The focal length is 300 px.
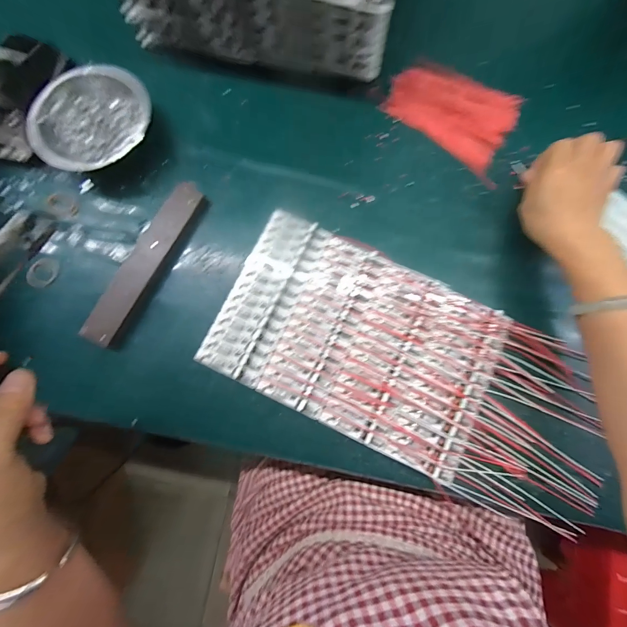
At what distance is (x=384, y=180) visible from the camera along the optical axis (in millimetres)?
379

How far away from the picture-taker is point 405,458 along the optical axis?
310 millimetres

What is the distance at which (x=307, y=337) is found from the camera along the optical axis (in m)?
0.329

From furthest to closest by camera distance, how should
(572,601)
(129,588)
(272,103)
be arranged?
1. (129,588)
2. (572,601)
3. (272,103)

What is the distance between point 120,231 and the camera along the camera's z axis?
349mm

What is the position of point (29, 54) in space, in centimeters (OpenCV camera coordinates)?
(-32.0, -29.2, 34.1)

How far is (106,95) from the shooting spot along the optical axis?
360mm

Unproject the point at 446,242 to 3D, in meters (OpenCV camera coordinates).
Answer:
(0.170, -0.090, 0.386)

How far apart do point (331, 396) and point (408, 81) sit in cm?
39.6

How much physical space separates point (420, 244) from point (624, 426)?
262 mm

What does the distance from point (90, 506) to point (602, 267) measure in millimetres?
1245

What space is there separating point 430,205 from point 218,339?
0.304 meters

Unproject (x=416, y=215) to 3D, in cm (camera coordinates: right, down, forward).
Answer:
(13.1, -12.4, 38.6)

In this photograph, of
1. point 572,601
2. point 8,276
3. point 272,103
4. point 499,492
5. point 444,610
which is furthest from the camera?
point 572,601

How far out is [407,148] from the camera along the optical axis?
377 mm

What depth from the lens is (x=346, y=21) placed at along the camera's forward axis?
0.312 metres

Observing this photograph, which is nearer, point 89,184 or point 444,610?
point 444,610

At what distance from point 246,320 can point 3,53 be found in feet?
1.252

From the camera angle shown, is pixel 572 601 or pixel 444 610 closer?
pixel 444 610

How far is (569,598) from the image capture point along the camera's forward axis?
597mm

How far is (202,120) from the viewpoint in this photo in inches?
14.70

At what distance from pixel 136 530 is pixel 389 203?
1222 millimetres
